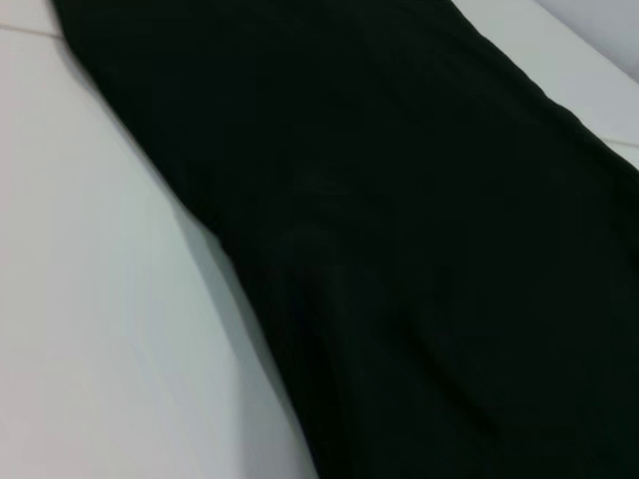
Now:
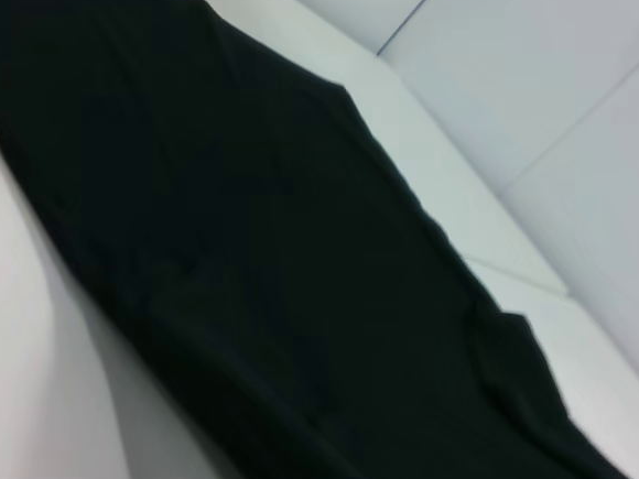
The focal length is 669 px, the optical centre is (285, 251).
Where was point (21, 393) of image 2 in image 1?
[204, 341]
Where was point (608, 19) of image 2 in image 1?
out of view
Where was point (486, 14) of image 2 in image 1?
out of view
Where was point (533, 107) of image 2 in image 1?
out of view
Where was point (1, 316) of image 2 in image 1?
[169, 274]
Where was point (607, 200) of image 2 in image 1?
out of view
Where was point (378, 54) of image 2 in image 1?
out of view
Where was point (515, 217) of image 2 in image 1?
out of view
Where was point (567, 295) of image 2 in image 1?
out of view
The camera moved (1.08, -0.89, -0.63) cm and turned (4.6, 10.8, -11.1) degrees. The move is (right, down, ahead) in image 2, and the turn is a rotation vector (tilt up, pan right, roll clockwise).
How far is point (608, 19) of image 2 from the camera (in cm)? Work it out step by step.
Same point in image 1: out of view, so can't triangulate
Estimated depth ≈ 103.3 cm
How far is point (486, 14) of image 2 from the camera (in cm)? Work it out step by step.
Same point in image 1: out of view, so can't triangulate
Estimated depth ≈ 116.8 cm
